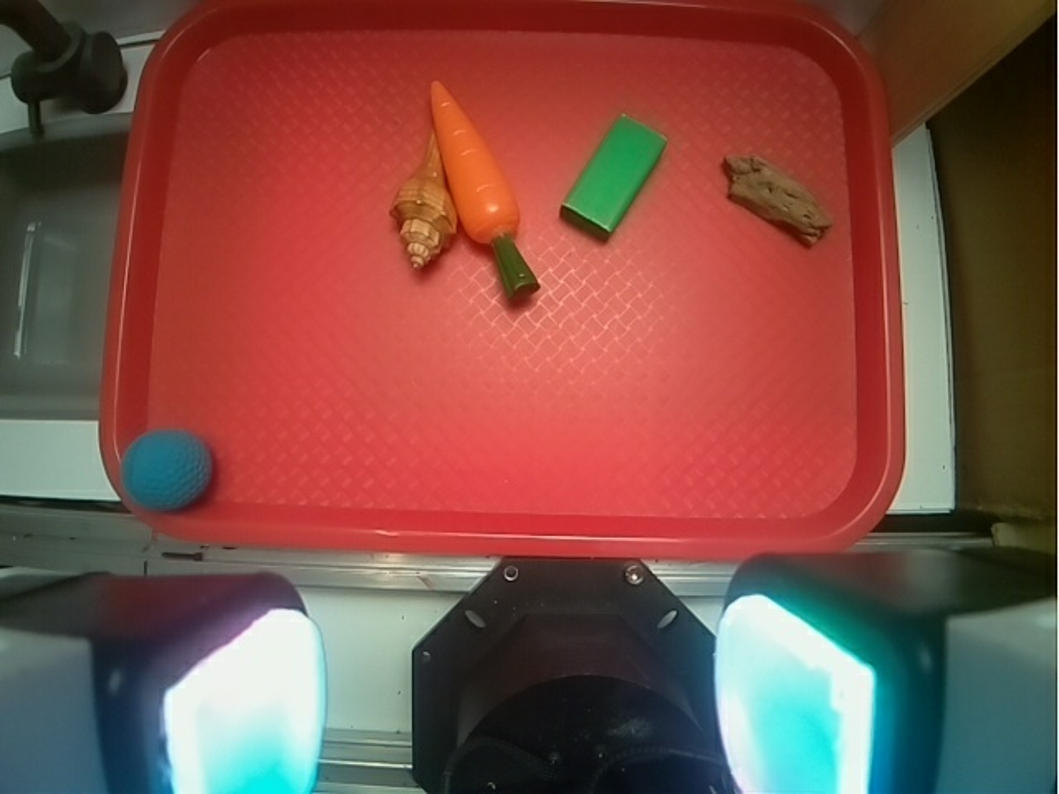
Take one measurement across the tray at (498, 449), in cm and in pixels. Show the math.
Physical span ≈ 41.7 cm
Edge pixels: (113, 280), (897, 280)
Span in pixels = 897 − 113 = 784 px
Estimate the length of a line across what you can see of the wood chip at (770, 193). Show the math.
Physical span ≈ 6.6 cm
Edge pixels: (723, 165), (828, 227)
Span in pixels = √((828 − 723)² + (227 − 165)²) = 122 px
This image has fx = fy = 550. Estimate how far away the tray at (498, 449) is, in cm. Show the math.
Depth = focal length × physical span ÷ span in pixels = 550 × 41.7 ÷ 784 = 29.3 cm
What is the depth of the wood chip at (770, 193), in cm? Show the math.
Depth = focal length × physical span ÷ span in pixels = 550 × 6.6 ÷ 122 = 29.8 cm
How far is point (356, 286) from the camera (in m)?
0.292
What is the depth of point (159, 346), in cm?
28.8
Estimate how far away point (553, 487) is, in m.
0.283
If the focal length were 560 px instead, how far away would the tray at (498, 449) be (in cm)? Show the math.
Depth = focal length × physical span ÷ span in pixels = 560 × 41.7 ÷ 784 = 29.8 cm
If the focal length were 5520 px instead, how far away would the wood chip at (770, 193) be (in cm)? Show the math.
Depth = focal length × physical span ÷ span in pixels = 5520 × 6.6 ÷ 122 = 298.6 cm
